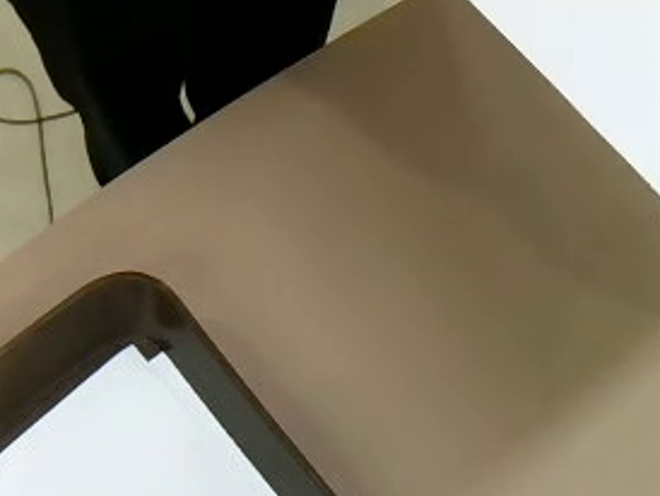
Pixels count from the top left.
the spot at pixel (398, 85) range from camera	469 millimeters
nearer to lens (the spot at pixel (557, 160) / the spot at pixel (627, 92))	the spot at pixel (627, 92)
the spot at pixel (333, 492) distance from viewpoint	363 millimeters
